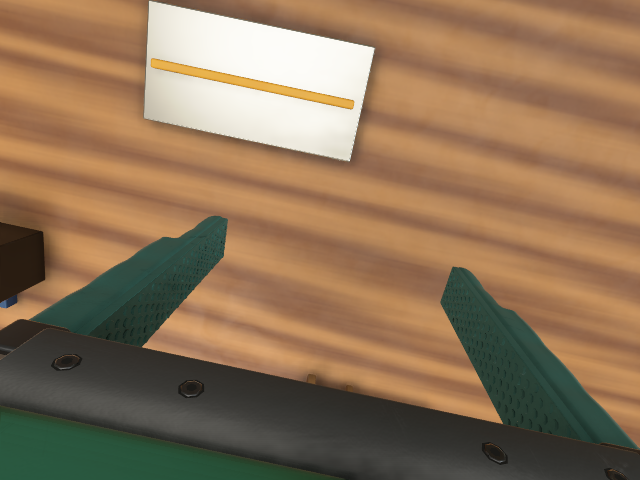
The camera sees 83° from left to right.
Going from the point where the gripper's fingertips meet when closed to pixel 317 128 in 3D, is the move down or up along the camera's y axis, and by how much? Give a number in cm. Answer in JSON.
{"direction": "up", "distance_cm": 11.4}

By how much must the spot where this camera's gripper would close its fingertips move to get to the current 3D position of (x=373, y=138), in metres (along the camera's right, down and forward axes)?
(0.041, -0.108, 0.134)

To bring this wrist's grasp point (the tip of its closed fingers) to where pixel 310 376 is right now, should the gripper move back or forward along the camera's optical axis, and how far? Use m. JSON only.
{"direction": "forward", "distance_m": 0.212}

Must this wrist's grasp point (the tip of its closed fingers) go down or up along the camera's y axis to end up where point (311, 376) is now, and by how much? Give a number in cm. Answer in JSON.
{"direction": "down", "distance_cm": 14.7}

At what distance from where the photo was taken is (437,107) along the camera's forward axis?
329mm

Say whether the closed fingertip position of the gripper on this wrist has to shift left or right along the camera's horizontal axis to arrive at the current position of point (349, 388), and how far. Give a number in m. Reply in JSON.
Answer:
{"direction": "right", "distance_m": 0.025}

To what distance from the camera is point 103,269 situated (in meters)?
0.40

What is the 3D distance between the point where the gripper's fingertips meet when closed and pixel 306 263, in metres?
0.18

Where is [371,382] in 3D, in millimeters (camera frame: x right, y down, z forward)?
(60, 167, 424)

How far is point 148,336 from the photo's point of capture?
128mm

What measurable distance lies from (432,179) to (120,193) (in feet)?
1.04

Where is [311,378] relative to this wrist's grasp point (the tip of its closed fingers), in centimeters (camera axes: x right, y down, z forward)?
(-1.9, 14.8, 20.9)

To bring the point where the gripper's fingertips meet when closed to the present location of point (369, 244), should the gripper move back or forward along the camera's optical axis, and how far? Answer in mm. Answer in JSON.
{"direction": "forward", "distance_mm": 165}

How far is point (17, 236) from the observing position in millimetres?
370

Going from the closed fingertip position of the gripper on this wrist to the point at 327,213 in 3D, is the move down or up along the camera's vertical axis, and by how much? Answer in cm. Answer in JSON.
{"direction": "up", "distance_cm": 3.9}

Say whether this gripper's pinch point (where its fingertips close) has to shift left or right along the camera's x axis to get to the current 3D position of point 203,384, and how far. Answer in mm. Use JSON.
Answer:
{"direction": "left", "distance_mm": 32}

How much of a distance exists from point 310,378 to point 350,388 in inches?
1.90

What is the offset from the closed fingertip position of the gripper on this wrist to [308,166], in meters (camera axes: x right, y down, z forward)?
(-0.020, -0.084, 0.146)

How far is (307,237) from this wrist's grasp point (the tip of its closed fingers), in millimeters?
170
